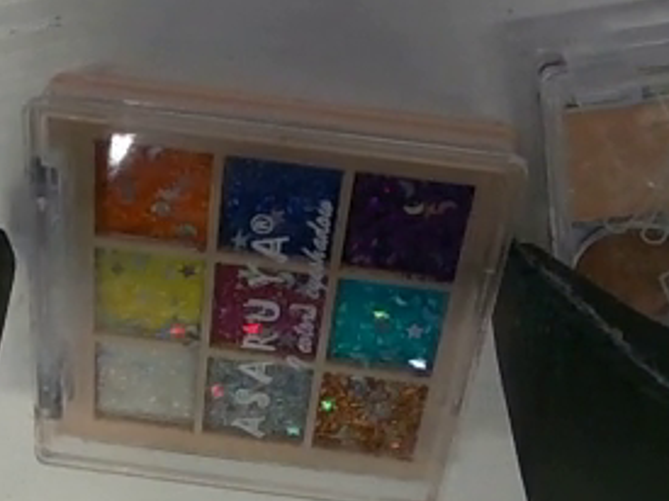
1. Let's figure out how wide the multicolour palette seen at (268, 276) is.
A: 4.7 centimeters
B: 7.3 centimeters
B
2. In this picture, how far from the camera is the multicolour palette seen at (268, 276)?
A: 4.8 centimeters
B: 26.9 centimeters
C: 8.6 centimeters
D: 15.2 centimeters
D
